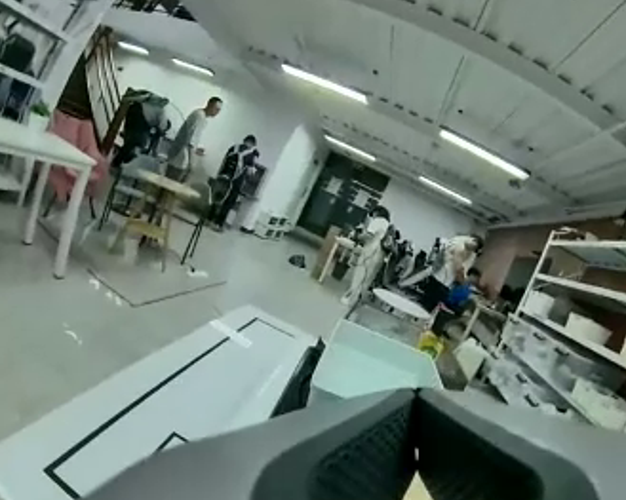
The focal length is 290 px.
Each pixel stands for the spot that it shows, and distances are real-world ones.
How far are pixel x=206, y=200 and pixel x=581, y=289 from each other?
3705 mm
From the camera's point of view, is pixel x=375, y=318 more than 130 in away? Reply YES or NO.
NO
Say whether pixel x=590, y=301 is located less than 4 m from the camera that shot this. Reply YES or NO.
YES
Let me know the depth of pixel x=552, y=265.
2588 mm
